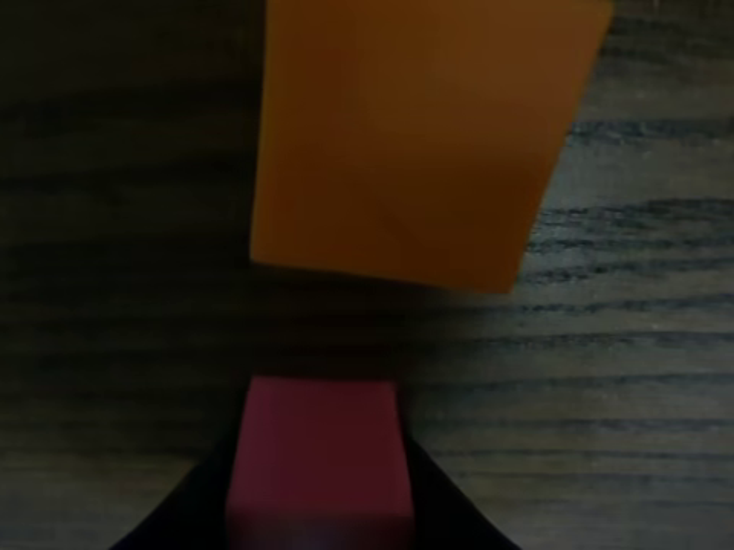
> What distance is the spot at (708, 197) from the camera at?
7.6 centimetres.
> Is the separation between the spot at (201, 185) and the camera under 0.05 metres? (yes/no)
No.
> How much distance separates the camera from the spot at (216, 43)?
6.1 centimetres.
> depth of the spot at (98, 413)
9.1 centimetres.
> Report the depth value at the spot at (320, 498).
6.8 centimetres.
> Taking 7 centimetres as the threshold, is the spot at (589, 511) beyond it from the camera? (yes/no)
Yes.
